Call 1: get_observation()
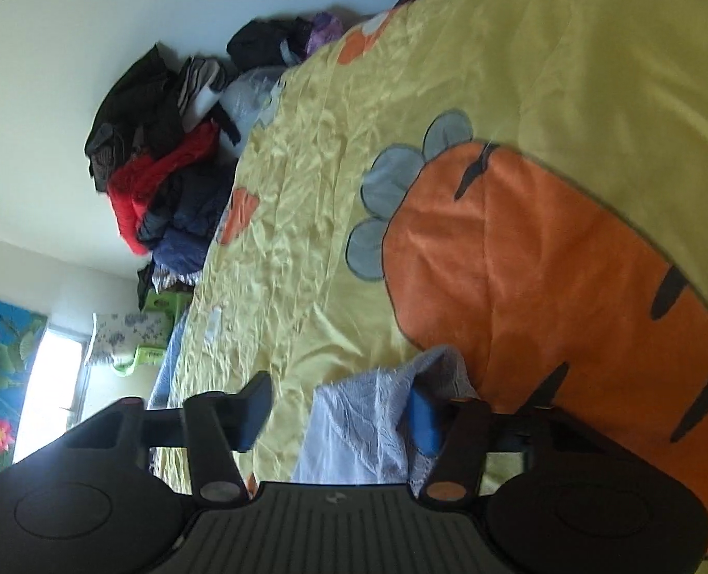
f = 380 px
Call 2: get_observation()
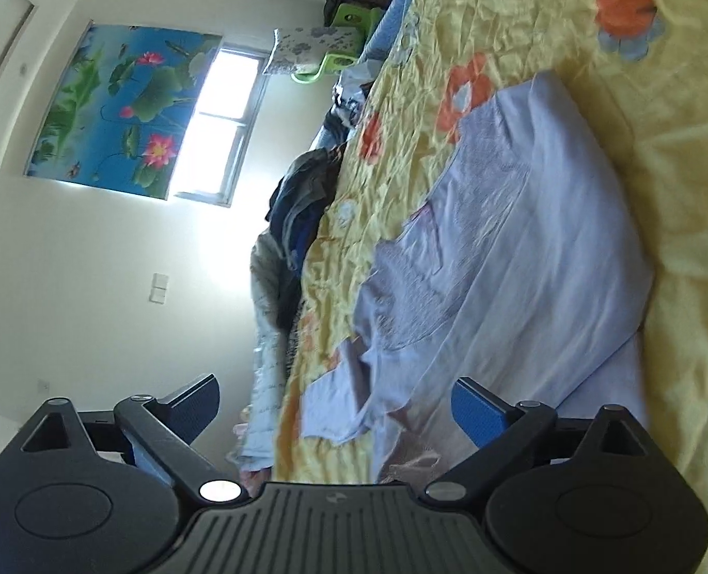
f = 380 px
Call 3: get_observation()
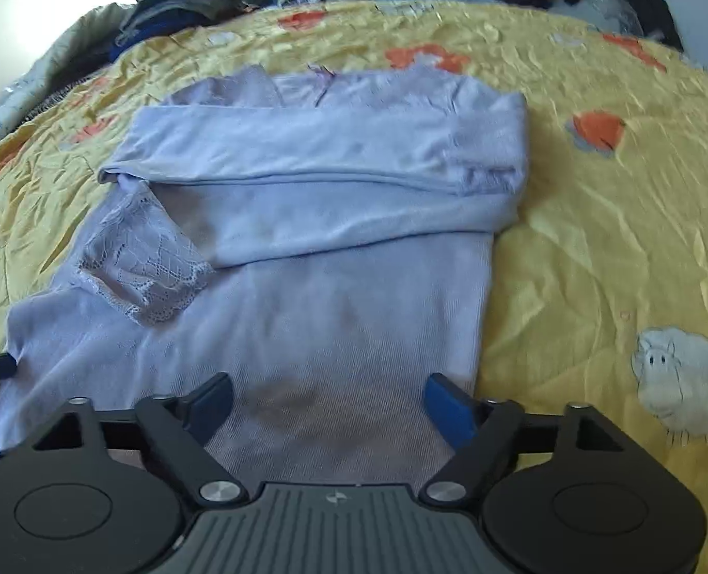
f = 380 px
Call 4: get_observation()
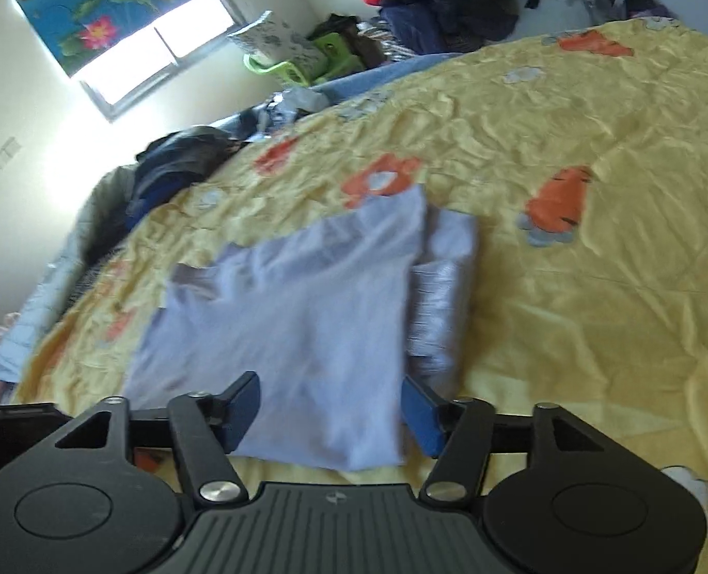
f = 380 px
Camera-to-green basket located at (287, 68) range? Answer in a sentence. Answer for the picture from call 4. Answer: The camera depth at the green basket located at (287, 68) is 6.2 ft.
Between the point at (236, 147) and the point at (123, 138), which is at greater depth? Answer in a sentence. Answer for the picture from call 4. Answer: In terms of distance to the camera, between the point at (236, 147) and the point at (123, 138) the larger belongs to the point at (123, 138).
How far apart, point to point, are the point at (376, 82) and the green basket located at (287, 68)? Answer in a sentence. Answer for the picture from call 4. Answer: The vector from the point at (376, 82) to the green basket located at (287, 68) has a length of 4.7 ft.
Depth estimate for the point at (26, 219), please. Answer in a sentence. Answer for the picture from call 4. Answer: The point at (26, 219) appears at a camera distance of 5.0 ft.
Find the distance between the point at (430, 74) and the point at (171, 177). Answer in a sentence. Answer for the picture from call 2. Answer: The 3D distance between the point at (430, 74) and the point at (171, 177) comes to 7.0 ft.
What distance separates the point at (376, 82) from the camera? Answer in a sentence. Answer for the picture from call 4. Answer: The point at (376, 82) appears at a camera distance of 2.4 ft.
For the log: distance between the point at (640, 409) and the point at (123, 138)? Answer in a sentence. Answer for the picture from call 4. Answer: The distance separating the point at (640, 409) and the point at (123, 138) is roughly 7.9 ft.
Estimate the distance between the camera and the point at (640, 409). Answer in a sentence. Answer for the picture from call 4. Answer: From where the picture was taken, the point at (640, 409) is about 0.5 ft away.
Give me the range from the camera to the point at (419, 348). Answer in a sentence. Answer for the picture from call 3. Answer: The point at (419, 348) lies at roughly 0.5 ft from the camera.
